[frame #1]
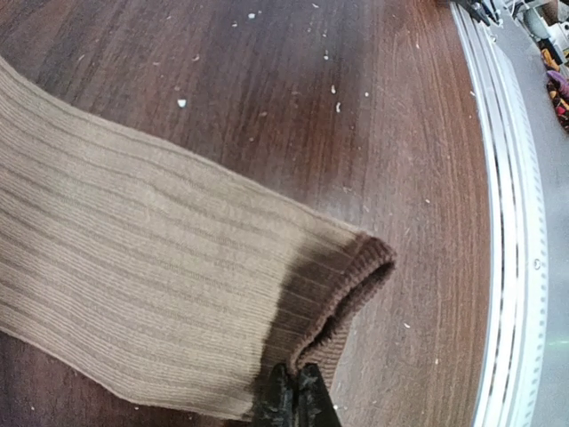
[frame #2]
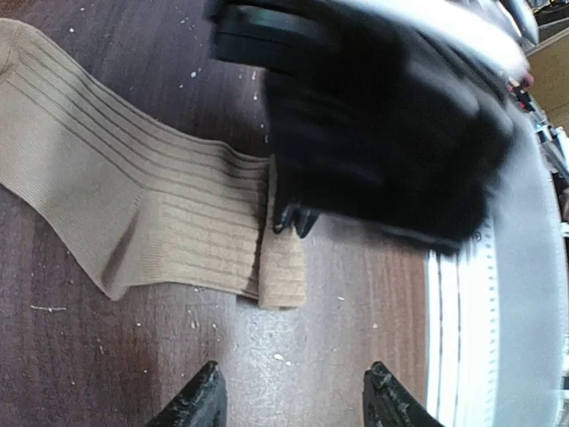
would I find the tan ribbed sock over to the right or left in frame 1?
left

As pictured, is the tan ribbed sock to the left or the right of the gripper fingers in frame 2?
left

